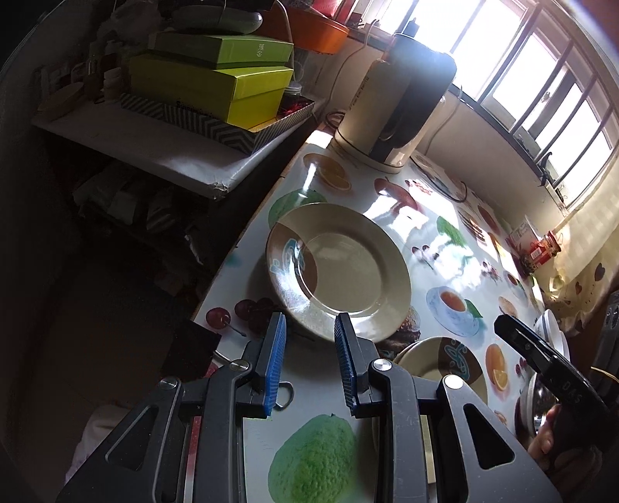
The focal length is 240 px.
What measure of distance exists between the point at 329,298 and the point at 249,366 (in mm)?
132

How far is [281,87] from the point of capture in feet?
1.011

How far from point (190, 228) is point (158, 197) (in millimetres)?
115

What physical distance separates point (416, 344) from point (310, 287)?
0.108 meters

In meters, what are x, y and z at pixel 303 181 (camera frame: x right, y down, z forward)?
(-0.005, -0.098, 0.285)

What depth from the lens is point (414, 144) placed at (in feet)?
1.160

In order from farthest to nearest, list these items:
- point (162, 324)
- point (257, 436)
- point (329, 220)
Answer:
point (162, 324)
point (329, 220)
point (257, 436)

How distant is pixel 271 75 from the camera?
260 mm

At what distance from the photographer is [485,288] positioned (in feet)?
1.033

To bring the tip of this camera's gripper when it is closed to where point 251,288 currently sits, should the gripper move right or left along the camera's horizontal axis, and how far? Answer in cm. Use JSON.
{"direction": "left", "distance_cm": 4.6}

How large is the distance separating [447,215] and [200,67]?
0.467 metres

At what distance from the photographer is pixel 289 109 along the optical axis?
0.377 meters

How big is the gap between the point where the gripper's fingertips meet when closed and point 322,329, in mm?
48

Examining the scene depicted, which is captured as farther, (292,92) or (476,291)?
(292,92)

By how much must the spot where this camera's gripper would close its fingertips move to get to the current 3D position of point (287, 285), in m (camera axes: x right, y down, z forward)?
(-0.016, -0.015, 0.055)

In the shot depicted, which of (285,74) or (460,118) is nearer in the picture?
(285,74)

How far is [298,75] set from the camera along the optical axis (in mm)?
391

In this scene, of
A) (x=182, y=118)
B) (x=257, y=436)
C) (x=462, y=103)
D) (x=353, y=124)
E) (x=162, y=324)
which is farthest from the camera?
(x=162, y=324)

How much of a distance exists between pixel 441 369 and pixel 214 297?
220mm

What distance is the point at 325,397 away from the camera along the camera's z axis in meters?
0.163

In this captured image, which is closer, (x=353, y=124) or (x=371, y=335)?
(x=371, y=335)

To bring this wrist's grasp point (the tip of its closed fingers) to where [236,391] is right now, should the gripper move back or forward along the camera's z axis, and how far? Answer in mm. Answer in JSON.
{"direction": "back", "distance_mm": 64}

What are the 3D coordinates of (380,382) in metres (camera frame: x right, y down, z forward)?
(0.025, 0.041, 0.070)

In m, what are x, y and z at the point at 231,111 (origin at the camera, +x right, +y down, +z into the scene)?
(-0.099, -0.191, 0.253)

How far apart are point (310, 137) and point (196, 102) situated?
0.194 meters

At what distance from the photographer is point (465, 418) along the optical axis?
1.80 inches

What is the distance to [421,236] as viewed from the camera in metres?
0.312
